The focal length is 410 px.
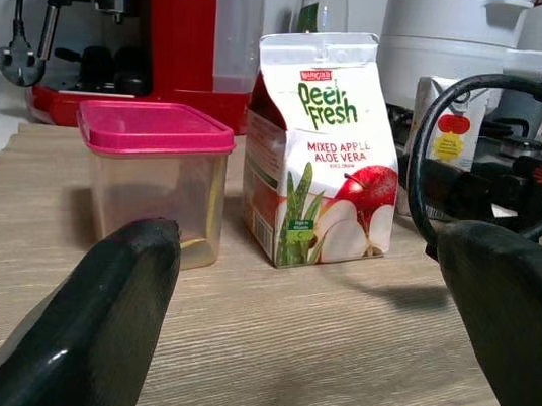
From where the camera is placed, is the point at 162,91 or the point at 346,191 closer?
the point at 346,191

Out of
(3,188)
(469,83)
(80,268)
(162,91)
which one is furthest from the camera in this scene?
(162,91)

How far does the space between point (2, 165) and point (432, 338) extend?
1.022 ft

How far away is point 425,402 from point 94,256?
0.184 metres

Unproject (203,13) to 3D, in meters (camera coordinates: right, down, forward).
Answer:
(-0.072, -0.203, 0.436)

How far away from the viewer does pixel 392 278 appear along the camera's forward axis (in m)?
0.204

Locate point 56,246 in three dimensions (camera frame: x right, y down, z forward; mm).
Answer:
(-105, 22, 203)

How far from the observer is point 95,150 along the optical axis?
15.9 centimetres

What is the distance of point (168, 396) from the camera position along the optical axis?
0.502ft

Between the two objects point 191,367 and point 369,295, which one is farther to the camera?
point 369,295

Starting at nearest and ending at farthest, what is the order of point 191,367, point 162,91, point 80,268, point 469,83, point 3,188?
point 80,268
point 191,367
point 469,83
point 3,188
point 162,91

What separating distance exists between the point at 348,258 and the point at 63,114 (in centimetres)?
35.2

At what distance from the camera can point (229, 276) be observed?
19.4 centimetres

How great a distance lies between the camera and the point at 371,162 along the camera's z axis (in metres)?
0.207

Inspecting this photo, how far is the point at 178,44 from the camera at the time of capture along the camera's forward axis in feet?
1.443

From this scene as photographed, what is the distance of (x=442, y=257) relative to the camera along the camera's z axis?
100mm

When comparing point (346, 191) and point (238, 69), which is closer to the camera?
point (346, 191)

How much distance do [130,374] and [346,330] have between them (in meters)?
0.119

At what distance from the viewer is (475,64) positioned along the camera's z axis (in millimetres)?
520

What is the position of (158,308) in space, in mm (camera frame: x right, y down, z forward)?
(-23, 22, 86)

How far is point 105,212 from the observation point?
0.576 ft

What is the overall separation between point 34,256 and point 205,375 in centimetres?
10.2
